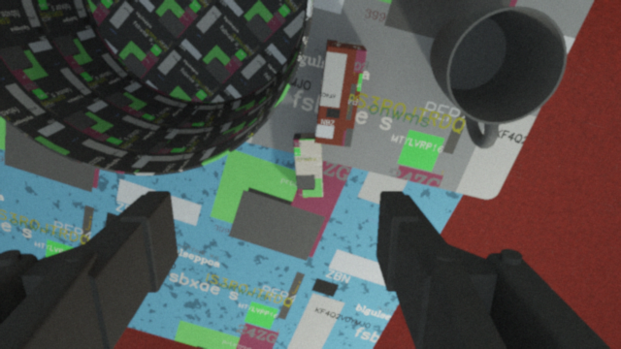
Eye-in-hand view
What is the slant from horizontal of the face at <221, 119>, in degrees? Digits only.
85
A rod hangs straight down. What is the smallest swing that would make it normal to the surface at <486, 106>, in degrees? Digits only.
86
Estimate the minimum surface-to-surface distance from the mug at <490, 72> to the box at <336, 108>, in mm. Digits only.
52
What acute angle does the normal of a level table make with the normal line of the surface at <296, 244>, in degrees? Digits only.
0
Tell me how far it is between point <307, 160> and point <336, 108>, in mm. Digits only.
68
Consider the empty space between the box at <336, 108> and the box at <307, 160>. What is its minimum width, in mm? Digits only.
5
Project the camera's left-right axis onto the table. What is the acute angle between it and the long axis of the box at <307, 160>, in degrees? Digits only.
87
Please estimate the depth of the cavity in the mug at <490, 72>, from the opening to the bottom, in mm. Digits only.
77
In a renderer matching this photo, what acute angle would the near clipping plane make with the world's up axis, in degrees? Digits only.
66
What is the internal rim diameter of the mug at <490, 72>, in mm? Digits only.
74
